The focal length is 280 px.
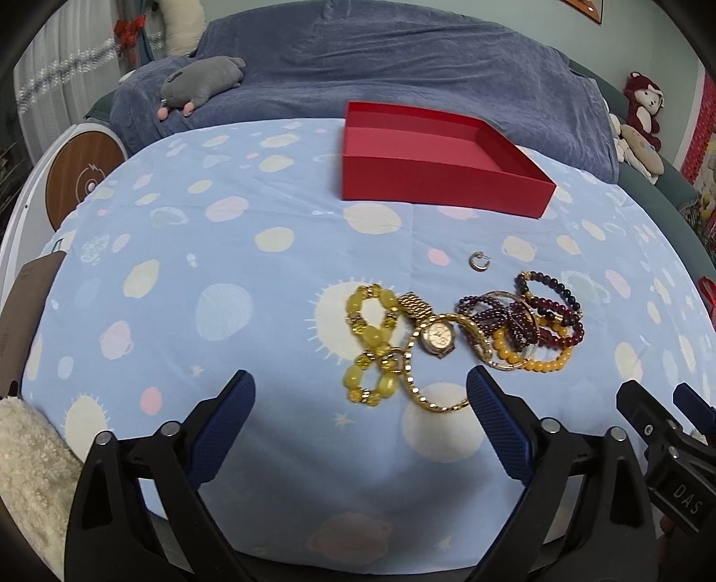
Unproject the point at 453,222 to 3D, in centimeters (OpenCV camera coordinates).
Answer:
(9.1, -6.6, 24.9)

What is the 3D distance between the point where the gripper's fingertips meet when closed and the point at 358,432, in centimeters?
4.0

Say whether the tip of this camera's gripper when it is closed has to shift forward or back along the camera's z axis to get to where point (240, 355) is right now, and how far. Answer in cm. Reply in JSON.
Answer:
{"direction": "forward", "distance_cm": 2.5}

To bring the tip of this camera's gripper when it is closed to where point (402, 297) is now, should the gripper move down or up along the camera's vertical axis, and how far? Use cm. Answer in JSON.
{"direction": "up", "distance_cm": 3.1}

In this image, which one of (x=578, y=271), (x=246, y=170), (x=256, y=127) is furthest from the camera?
(x=256, y=127)

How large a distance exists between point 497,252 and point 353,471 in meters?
0.210

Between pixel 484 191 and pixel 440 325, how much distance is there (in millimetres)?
167

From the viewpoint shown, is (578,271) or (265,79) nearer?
(578,271)

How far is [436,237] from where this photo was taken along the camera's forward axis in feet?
0.763

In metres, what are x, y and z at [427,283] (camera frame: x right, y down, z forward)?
(0.050, -0.006, 0.199)

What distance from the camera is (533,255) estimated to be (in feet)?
0.746

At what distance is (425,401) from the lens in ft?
0.466

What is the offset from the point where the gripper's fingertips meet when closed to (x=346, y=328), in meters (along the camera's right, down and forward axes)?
(-0.008, -0.011, 0.042)

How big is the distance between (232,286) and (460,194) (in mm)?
227

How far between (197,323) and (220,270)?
0.162ft

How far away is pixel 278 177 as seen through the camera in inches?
11.41

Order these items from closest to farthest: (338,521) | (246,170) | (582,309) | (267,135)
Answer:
(338,521), (582,309), (246,170), (267,135)

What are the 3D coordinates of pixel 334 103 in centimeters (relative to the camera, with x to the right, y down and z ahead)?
(-7.9, -61.2, 74.5)

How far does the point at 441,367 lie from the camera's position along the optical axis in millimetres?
158

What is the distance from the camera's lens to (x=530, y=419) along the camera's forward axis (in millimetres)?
69

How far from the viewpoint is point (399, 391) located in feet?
0.484

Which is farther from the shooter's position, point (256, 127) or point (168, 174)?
point (256, 127)

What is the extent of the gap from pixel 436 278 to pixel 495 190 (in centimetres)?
13.2

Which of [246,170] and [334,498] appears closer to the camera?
[334,498]

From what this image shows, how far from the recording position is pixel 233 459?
116 mm

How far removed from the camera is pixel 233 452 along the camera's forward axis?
118mm

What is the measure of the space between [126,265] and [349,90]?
939 millimetres
